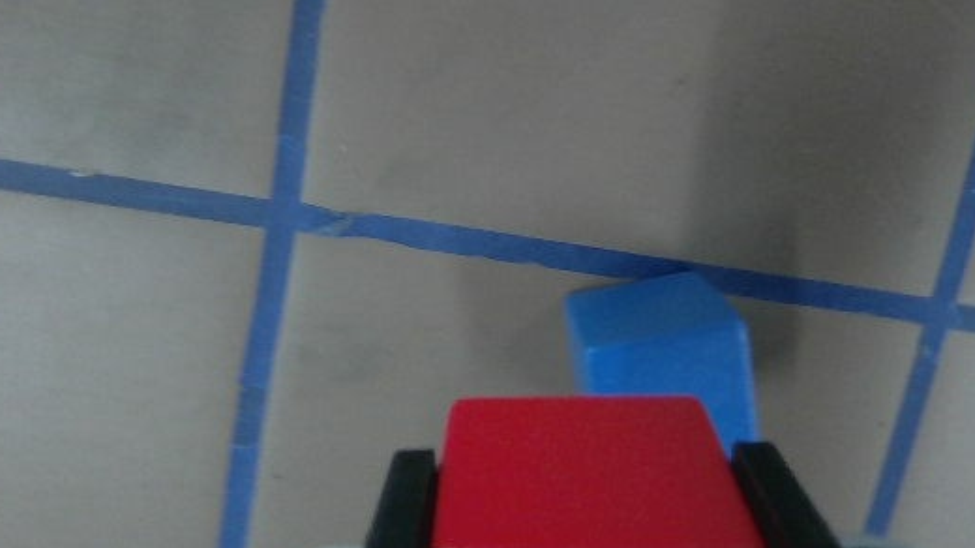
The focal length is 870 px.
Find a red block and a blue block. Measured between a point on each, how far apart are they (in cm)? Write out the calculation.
Red block: at (591, 511), depth: about 13.2 cm
Blue block: at (653, 336), depth: about 25.7 cm
Offset across the image: about 2.9 cm
Depth offset = 25.7 - 13.2 = 12.5 cm
Total distance = sqrt(offset across the image^2 + depth offset^2) = sqrt(2.9^2 + 12.5^2) = 12.8 cm
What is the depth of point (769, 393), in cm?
31.6
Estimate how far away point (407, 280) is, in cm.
29.6
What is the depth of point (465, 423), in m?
0.157
